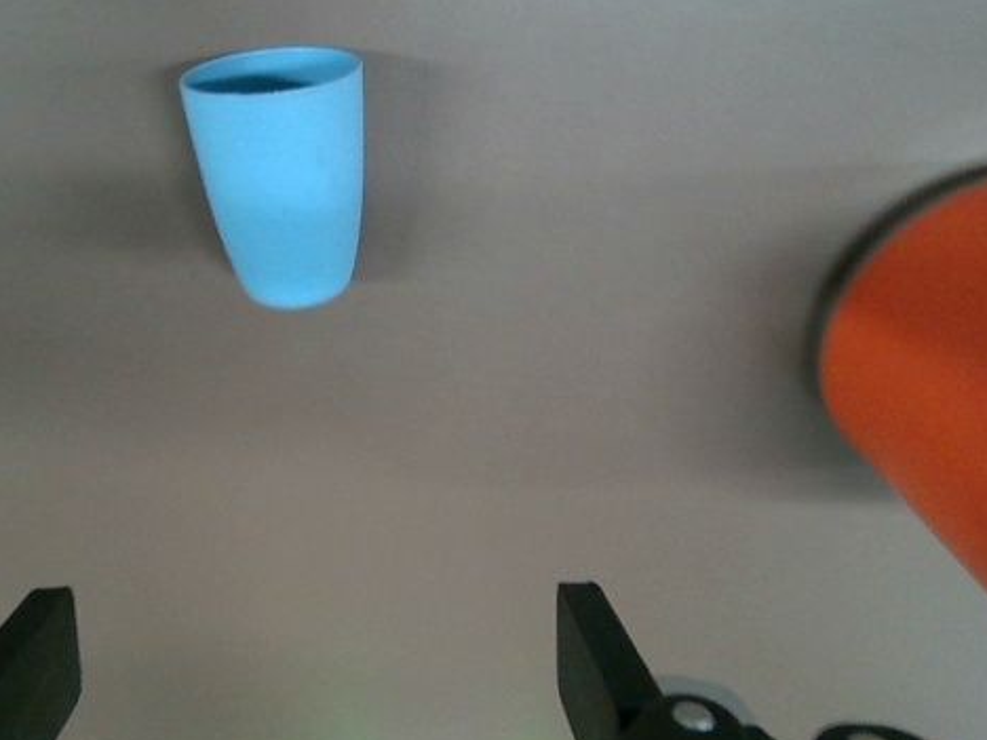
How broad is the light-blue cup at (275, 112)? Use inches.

2.7

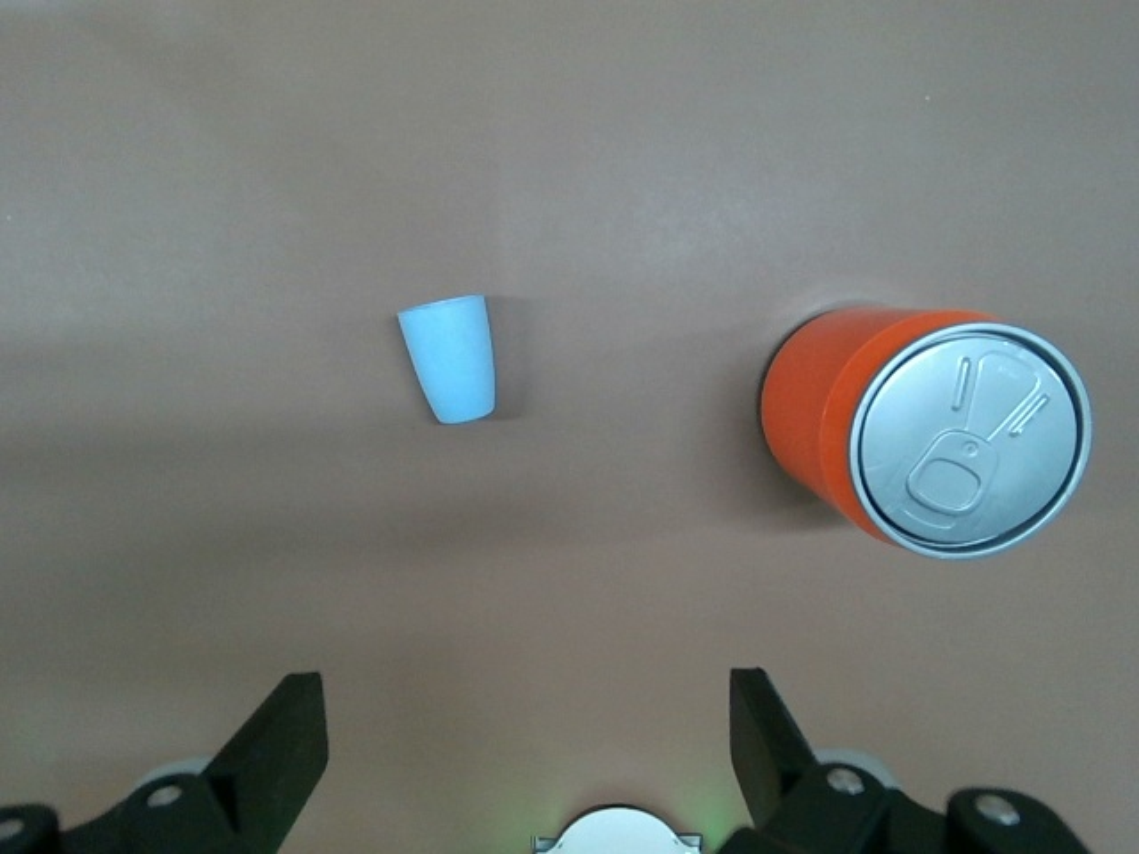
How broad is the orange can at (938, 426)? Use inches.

6.6

